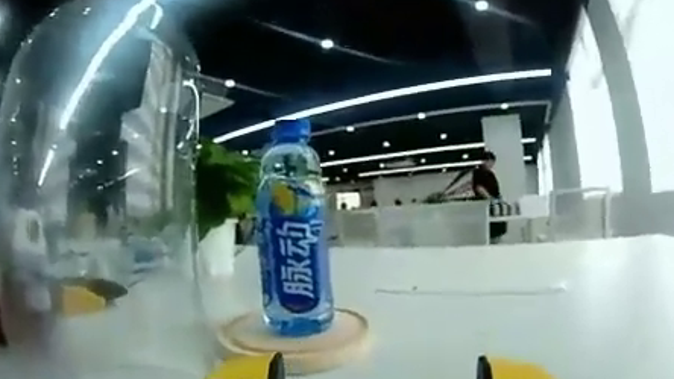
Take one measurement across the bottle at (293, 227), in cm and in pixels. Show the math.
Physical size ≈ 6.3 cm
Endpoints: (258, 230), (325, 225)
Size in pixels = √((325 - 258)² + (230 - 225)²) = 67 px
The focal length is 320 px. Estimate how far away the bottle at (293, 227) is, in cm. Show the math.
Depth = focal length · physical size / size in pixels = 320 · 6.3 / 67 = 30.1 cm
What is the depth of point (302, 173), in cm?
28.7
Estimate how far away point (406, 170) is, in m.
4.807
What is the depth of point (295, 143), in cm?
29.7
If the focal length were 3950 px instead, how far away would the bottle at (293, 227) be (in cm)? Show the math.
Depth = focal length · physical size / size in pixels = 3950 · 6.3 / 67 = 371.4 cm
